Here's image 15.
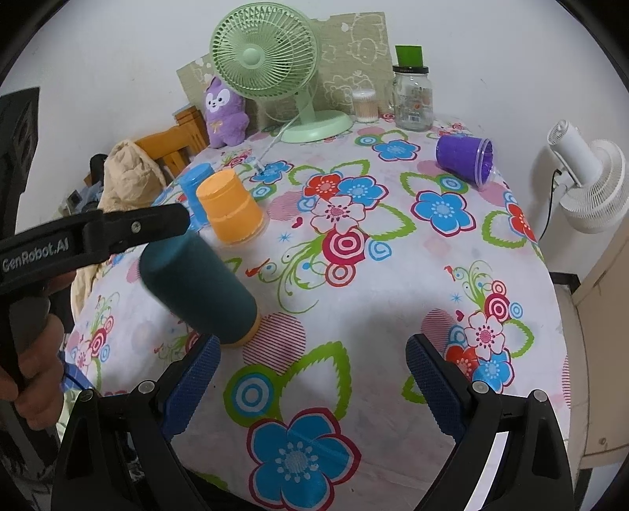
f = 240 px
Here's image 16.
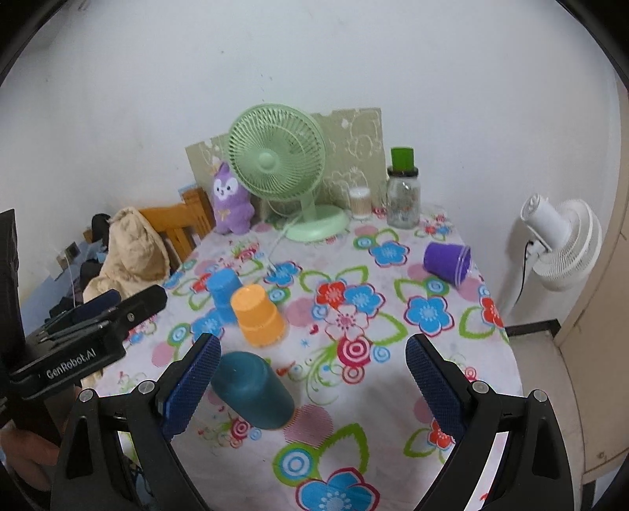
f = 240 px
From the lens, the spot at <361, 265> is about 46.5 centimetres away.
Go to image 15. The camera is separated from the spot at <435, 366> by 8.3 centimetres.
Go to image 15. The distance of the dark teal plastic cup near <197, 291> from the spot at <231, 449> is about 13.2 centimetres.
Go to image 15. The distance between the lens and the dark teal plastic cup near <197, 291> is 14.8 centimetres.
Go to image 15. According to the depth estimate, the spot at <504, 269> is 18.9 centimetres from the camera.
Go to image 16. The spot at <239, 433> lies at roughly 24.2 centimetres from the camera.
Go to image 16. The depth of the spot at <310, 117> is 37.8 centimetres.
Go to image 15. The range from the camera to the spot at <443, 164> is 29.3 centimetres.
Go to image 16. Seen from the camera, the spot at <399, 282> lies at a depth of 41.0 centimetres.
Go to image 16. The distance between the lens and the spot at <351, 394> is 26.8 centimetres.
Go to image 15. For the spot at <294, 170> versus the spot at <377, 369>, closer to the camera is the spot at <377, 369>.
